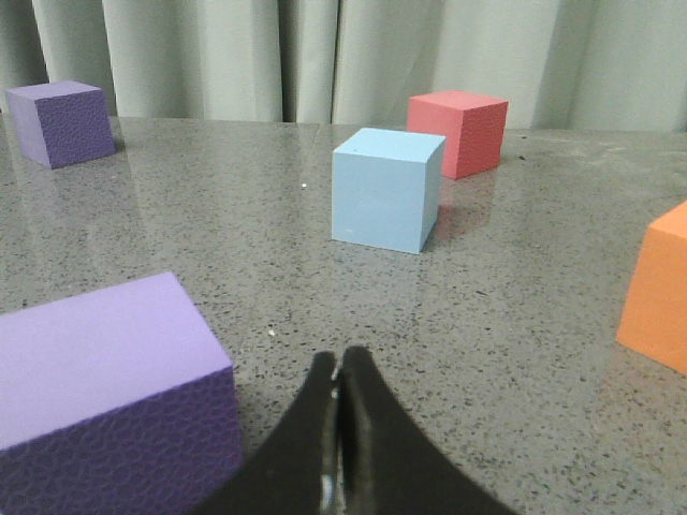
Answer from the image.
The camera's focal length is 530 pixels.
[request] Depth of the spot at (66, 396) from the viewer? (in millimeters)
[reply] 136 mm
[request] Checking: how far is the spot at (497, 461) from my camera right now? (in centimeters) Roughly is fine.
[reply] 19 cm
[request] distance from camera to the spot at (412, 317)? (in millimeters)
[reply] 272 mm
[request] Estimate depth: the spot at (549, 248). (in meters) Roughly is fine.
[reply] 0.34 m
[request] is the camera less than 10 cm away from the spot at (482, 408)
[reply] no
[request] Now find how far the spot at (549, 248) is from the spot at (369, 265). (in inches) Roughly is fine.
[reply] 5 in
